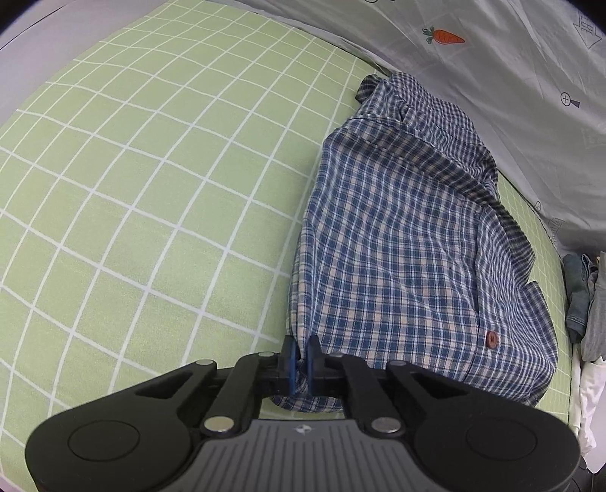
- closest to lens, the spot at <125, 175> or the spot at <264, 119>: spot at <125, 175>
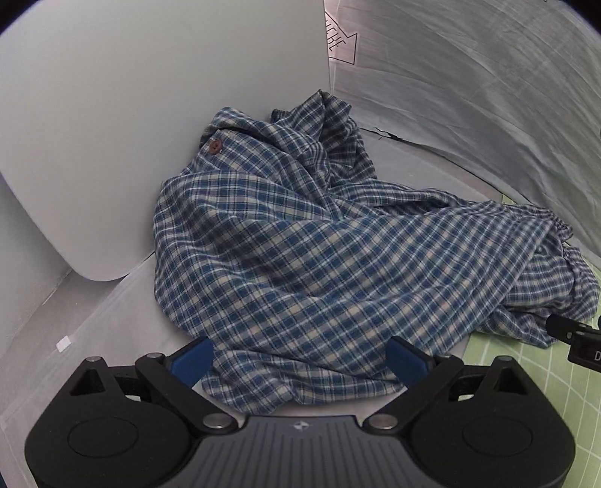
- closest to lens, the spot at <394, 168> or the spot at <64, 277>: spot at <64, 277>
